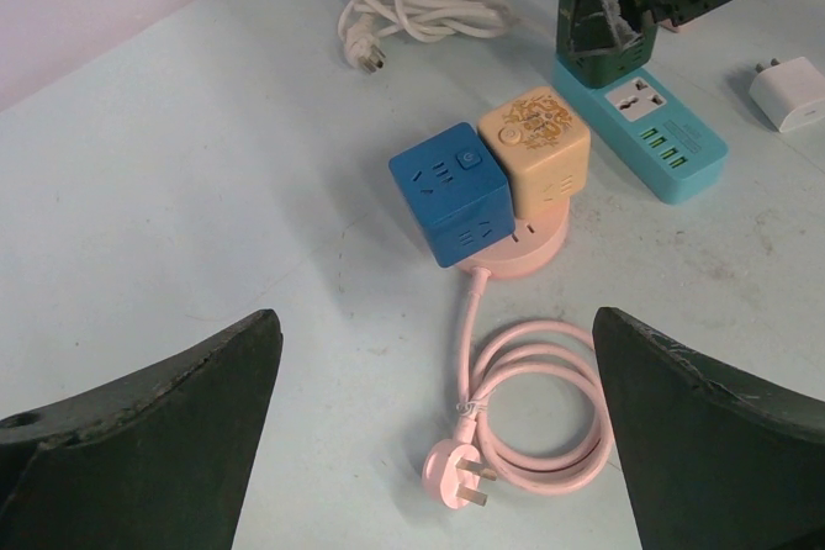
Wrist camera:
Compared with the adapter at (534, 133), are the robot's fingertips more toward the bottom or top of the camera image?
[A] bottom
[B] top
[A]
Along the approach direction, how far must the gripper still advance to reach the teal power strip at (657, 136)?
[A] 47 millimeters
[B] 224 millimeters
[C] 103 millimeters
[B]
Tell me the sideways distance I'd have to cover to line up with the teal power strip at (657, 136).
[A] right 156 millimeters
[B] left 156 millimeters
[A]
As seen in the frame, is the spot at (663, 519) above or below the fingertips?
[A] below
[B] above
[A]
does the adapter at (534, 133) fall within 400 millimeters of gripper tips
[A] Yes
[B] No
[A]
